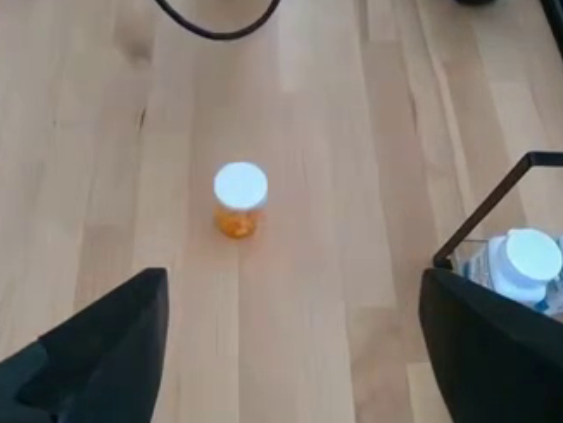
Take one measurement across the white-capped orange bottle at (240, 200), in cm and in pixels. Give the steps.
True size ~ 3.9 cm
Opposite edges: (218, 200), (265, 200)
Apparent size = 265 - 218 = 47 px
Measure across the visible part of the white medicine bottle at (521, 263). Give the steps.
True size ~ 4.9 cm
Opposite edges: (486, 246), (552, 279)
Apparent size = sqrt((552 - 486)**2 + (279 - 246)**2) = 74 px
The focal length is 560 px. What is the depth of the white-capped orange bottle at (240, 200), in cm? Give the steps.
Distance from the camera = focal length * true size / apparent size = 560 * 3.9 / 47 = 46.5 cm
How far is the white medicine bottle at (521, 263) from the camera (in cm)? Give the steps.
Distance from the camera = focal length * true size / apparent size = 560 * 4.9 / 74 = 37.1 cm
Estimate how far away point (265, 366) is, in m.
0.464
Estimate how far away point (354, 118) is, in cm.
59.7
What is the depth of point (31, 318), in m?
0.473
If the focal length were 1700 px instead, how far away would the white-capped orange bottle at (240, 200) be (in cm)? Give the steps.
Distance from the camera = focal length * true size / apparent size = 1700 * 3.9 / 47 = 141.1 cm
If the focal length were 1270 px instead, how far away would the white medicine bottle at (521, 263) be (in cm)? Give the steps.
Distance from the camera = focal length * true size / apparent size = 1270 * 4.9 / 74 = 84.1 cm
